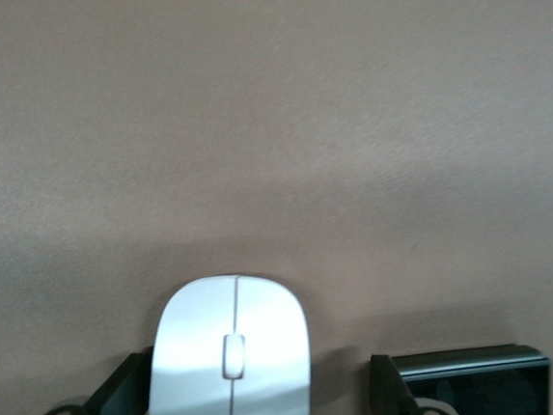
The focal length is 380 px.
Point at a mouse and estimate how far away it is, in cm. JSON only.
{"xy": [230, 380], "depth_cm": 12.7}
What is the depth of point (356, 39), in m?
0.145
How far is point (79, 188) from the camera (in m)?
0.138
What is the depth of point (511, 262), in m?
0.159
